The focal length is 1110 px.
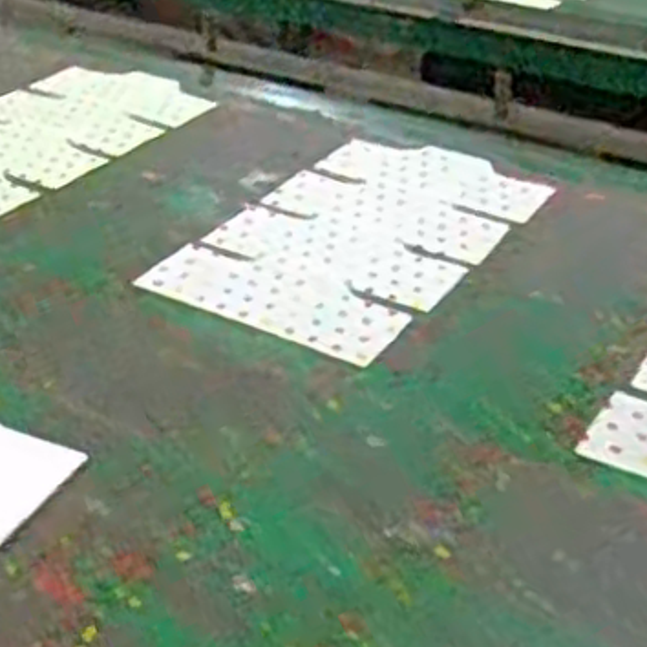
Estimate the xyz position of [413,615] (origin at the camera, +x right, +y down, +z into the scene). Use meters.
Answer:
(0.065, 0.211, 0.807)

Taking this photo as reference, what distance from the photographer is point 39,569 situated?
854 mm

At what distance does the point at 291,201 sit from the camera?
140.8 centimetres

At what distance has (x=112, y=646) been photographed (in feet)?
2.595

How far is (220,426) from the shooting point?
100.6 centimetres

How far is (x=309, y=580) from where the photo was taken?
84.0 centimetres

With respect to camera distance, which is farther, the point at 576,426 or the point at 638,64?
the point at 638,64

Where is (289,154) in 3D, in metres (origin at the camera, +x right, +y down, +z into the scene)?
(-0.047, -0.235, 1.546)

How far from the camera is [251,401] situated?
1.042 meters

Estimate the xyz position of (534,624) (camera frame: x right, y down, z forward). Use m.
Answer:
(0.152, 0.217, 0.805)

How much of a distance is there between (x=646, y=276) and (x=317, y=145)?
0.524 meters

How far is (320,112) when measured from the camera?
65.68 inches

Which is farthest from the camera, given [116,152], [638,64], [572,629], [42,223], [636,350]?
[638,64]

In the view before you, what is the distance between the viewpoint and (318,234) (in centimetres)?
133.4

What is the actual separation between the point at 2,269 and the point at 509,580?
0.683 meters

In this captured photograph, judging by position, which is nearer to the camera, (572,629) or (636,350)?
(572,629)

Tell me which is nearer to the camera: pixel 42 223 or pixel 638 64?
pixel 42 223

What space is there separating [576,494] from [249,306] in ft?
1.385

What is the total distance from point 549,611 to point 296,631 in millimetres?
185

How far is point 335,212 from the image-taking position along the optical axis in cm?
139.0

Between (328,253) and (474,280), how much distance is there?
17.5 centimetres

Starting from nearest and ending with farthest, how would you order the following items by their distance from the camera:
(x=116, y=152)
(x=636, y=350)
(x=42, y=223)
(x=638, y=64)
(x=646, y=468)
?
(x=646, y=468) → (x=636, y=350) → (x=42, y=223) → (x=116, y=152) → (x=638, y=64)

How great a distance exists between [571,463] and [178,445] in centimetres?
34.4
